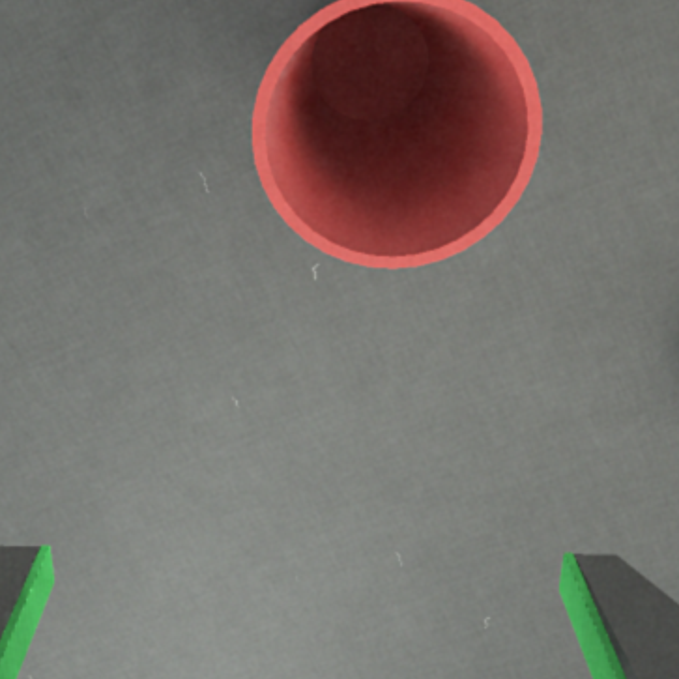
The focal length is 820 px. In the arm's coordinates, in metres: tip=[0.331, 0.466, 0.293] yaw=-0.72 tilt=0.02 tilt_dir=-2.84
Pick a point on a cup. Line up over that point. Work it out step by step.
Cup: at (397, 128)
Spot straight below the gripper: (312, 177)
Offset right in the image ≈ 0.029 m
Offset up in the image ≈ 0.023 m
Image right, in the arm's axes = (cos(yaw), sin(yaw)) = (cos(-0.72), sin(-0.72)) = (0.752, -0.659)
Image up, in the arm's axes = (-sin(yaw), cos(yaw)) = (0.659, 0.752)
Move = offset right × image right + offset up × image up = 0.029 × (0.752, -0.659) + 0.023 × (0.659, 0.752) = (0.037, -0.002) m
Goal = tip + move = (0.331, 0.466) + (0.037, -0.002) = (0.368, 0.464) m
Length of the move = √(0.037² + (-0.002)²) = 0.037 m
Already lined up (within 0.02 m)? 0.037 ≥ 0.02, so no
